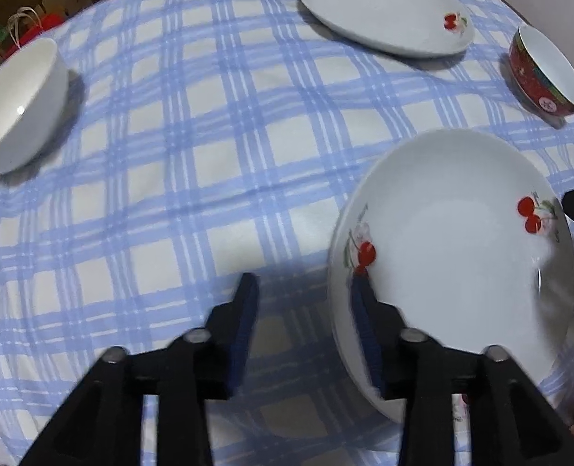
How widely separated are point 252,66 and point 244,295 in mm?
174

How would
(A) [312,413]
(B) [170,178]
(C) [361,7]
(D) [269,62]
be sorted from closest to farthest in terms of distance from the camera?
(A) [312,413], (B) [170,178], (D) [269,62], (C) [361,7]

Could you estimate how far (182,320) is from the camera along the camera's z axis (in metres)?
0.15

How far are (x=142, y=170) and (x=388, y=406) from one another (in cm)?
20.3

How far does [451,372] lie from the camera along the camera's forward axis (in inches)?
2.54

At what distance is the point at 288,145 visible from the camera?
178mm

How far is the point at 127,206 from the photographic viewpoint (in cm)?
16.8

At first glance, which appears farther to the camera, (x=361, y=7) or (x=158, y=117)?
(x=361, y=7)

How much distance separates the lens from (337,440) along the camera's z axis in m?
0.13

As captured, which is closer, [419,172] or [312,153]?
[419,172]

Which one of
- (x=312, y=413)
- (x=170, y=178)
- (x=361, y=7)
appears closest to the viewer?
(x=312, y=413)

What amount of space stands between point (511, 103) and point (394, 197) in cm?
18.9

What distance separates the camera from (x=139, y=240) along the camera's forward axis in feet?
0.53

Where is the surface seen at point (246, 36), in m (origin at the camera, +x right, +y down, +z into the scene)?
(-0.037, -0.166, 0.203)

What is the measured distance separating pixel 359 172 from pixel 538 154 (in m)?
0.18

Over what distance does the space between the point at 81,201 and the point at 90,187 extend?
12mm

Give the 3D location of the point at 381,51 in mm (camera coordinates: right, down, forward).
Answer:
(79, -152, 199)

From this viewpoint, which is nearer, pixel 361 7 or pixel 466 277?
pixel 466 277

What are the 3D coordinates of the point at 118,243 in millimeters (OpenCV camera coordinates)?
(-107, 8, 161)

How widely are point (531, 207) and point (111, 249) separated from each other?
0.29 m

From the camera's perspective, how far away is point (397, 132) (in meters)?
0.18

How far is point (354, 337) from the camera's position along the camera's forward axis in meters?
0.13

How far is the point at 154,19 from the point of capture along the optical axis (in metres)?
0.21
